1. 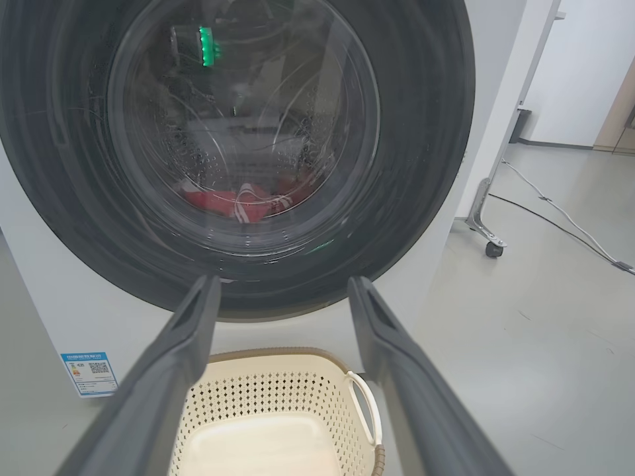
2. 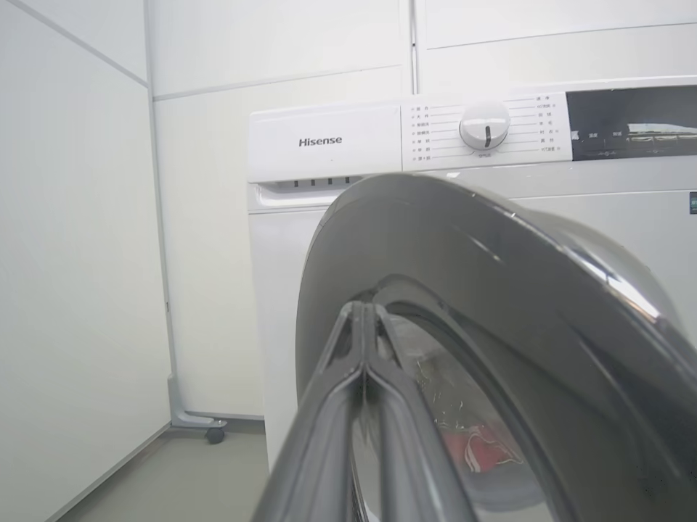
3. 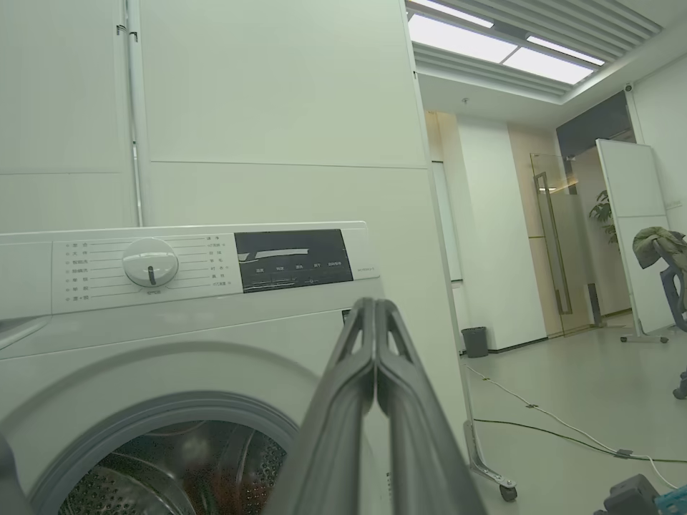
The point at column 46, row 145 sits 71.3cm from the camera.
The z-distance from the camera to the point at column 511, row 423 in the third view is 162.4cm.
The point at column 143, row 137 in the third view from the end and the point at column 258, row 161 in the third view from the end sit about 14.5cm from each other.
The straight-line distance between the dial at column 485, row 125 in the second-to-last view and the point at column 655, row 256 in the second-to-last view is 22.4cm.
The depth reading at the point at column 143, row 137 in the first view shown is 35.4cm.
